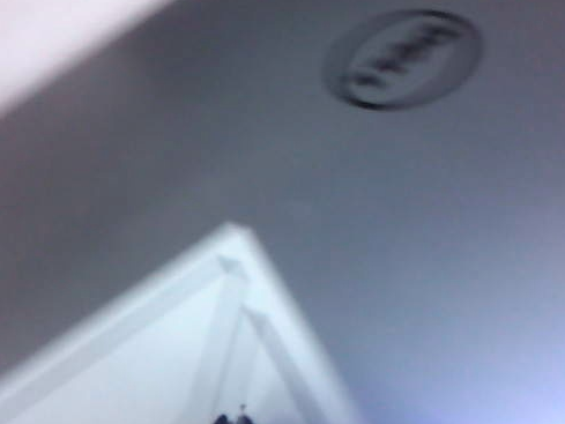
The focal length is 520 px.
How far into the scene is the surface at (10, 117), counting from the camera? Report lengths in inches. 8.6 inches
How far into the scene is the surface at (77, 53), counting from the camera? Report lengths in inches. 9.2 inches
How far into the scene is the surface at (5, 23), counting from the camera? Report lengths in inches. 9.2 inches
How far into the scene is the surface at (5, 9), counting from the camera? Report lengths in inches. 9.2 inches
